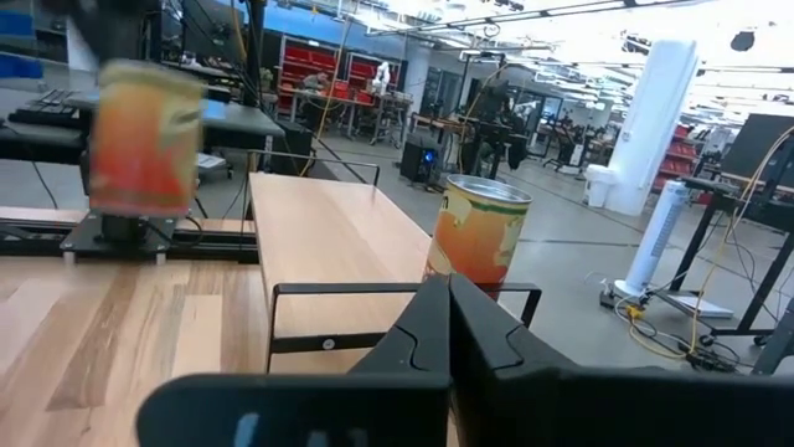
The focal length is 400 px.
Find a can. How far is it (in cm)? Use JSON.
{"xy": [484, 205], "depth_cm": 28.7}
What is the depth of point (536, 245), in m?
3.92
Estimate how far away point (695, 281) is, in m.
3.32
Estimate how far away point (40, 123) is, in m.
0.88
